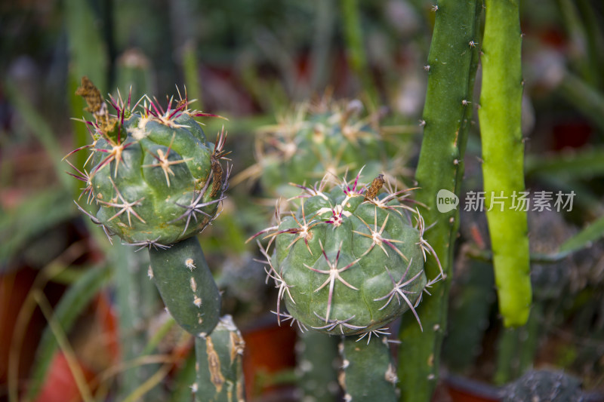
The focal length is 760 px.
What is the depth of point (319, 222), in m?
0.283
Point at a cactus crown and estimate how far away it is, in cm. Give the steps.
Pixel: (348, 256)
Edges: (268, 277), (422, 237)
Size in the image = √((422 - 268)² + (277 - 237)²) = 159 px
Physical size ≈ 5.9 cm
Distance = focal length × physical size / size in the image = 760 × 5.9 / 159 = 28.2 cm
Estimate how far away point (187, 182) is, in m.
0.273
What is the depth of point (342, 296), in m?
0.277
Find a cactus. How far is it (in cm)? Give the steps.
Pixel: (160, 199)
Edges: (87, 79), (237, 398)
Size in the image = √((237 - 87)² + (398 - 79)²) = 353 px
Physical size ≈ 12.8 cm
Distance = focal length × physical size / size in the image = 760 × 12.8 / 353 = 27.6 cm
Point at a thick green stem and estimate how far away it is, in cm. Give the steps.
Pixel: (186, 286)
Edges: (170, 247), (207, 333)
Size in the image = √((207 - 170)² + (333 - 247)²) = 94 px
Physical size ≈ 3.7 cm
Distance = focal length × physical size / size in the image = 760 × 3.7 / 94 = 29.9 cm
